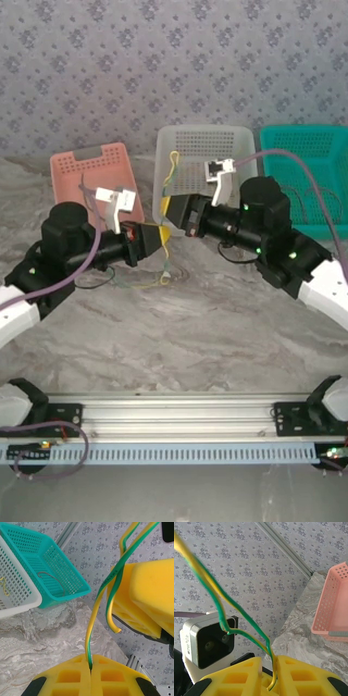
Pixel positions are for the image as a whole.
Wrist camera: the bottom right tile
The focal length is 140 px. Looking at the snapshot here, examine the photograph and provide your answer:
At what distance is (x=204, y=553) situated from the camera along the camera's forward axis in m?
0.610

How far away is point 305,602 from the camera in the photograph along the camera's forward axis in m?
0.692

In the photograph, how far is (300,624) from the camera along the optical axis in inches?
25.02

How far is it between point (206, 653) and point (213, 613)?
3.9 cm

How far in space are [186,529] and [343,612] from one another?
0.683 metres

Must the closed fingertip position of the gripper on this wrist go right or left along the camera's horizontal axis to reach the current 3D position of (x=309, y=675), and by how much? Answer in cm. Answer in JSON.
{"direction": "right", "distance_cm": 1.9}

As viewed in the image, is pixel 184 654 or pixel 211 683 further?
pixel 184 654

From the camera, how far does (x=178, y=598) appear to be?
586 millimetres

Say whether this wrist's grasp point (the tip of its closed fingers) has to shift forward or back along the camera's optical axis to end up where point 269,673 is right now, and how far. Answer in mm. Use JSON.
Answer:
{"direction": "forward", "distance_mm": 49}

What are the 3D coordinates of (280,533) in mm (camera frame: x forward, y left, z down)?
(705, -98, -381)

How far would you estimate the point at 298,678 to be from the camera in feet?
0.237

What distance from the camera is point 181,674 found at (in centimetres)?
18.2

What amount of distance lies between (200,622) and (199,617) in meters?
0.012

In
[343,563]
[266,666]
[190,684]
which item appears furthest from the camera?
[266,666]

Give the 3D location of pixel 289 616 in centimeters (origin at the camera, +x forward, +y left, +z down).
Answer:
(72.9, -15.0, 3.7)

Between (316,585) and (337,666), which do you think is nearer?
(337,666)

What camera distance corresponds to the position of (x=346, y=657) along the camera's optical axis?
1.305 ft

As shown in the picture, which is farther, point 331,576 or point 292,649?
point 292,649

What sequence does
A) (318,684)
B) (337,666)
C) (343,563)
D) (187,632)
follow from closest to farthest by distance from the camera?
(318,684)
(187,632)
(337,666)
(343,563)

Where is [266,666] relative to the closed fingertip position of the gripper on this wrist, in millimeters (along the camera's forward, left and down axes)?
(553, -22, 228)

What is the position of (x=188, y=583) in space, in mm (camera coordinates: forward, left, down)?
(597, 299, -104)

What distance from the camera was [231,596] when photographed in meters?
0.672

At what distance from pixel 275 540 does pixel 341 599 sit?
1.454ft

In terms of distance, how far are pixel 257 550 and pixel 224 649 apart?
0.653m

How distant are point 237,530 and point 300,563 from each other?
0.374 metres

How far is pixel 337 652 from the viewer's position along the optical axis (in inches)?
16.84

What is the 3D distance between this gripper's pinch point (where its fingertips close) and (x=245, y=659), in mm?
97
